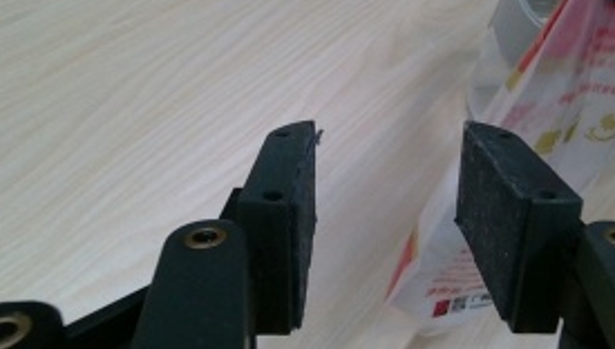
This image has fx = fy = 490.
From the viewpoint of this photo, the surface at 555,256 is 7.5 cm away.
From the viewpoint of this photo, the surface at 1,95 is 35.0 cm away.
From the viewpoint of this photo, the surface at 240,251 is 7.1 cm away.
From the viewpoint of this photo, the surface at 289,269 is 8.2 cm away.
